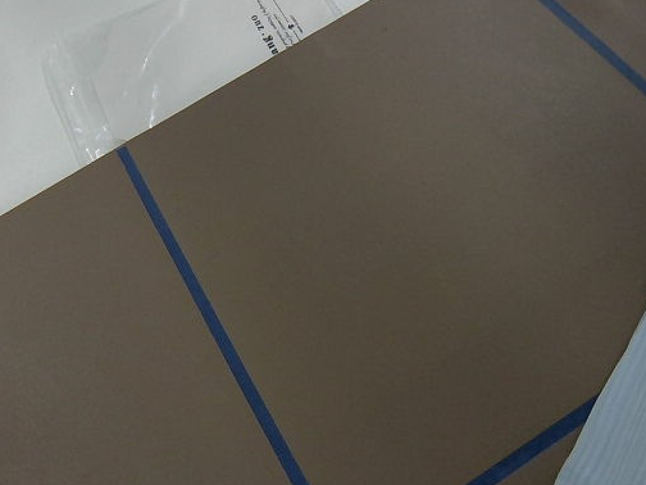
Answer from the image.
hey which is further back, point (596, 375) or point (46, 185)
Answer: That would be point (46, 185).
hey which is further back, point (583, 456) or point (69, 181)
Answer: That would be point (69, 181).
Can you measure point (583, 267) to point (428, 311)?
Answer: Around 119mm.
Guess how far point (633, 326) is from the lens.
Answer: Somewhere near 421mm.
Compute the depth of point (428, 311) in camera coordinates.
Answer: Point (428, 311) sits about 447mm away.
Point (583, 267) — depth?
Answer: Roughly 442mm from the viewpoint.
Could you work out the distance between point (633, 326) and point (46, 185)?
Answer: Estimated: 603mm.
